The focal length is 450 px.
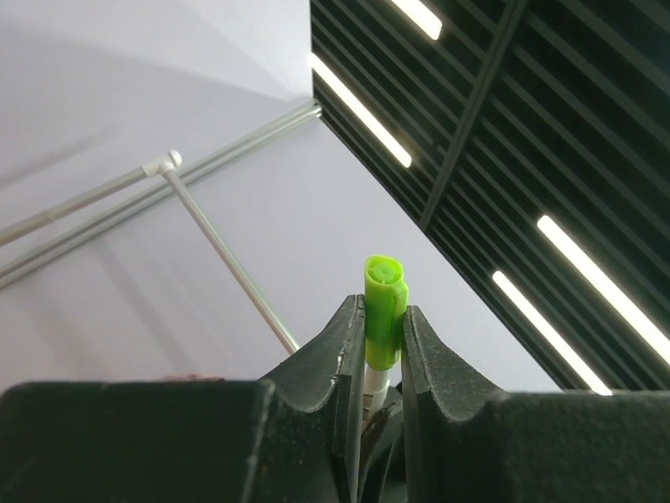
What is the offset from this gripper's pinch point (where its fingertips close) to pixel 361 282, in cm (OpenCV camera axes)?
(4.2, 4.5, 80.7)

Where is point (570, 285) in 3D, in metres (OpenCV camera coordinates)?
(1.422, 0.206, 2.586)

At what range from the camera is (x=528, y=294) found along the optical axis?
2.966 m

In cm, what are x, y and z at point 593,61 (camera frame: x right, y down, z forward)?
(108.1, -79.9, 178.0)

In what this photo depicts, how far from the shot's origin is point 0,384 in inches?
33.92

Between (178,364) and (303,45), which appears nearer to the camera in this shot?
(178,364)

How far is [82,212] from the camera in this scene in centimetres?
94.0

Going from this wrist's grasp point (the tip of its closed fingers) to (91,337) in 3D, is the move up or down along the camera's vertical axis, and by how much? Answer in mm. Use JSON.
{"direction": "down", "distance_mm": 143}

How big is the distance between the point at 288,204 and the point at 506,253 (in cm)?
231.3

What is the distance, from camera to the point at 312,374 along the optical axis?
0.085m

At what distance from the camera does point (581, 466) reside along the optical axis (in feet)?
0.094

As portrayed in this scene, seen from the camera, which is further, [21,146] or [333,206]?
[333,206]

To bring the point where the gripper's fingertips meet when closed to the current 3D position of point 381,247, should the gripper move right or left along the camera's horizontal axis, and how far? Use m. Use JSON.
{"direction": "right", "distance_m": 0.088}

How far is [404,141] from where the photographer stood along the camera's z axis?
3.235 m

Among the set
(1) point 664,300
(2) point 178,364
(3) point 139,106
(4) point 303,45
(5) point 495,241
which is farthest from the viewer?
(5) point 495,241

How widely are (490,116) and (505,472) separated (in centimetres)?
267.2

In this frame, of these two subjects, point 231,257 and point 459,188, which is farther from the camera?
point 459,188

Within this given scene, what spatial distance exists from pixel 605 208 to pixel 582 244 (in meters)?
0.305

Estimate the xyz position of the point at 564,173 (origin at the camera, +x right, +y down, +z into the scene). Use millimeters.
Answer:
(1171, -398, 2185)

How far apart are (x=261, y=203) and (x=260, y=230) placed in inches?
2.55

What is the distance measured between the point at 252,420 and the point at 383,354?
0.112 m

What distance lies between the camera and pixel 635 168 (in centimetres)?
187.7

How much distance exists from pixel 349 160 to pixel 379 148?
8.265 feet

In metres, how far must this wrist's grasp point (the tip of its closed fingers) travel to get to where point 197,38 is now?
0.785

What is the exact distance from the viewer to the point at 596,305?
249.4 cm

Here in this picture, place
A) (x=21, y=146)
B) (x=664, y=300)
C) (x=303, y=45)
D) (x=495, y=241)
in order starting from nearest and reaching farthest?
1. (x=21, y=146)
2. (x=303, y=45)
3. (x=664, y=300)
4. (x=495, y=241)

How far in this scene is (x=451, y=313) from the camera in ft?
3.082
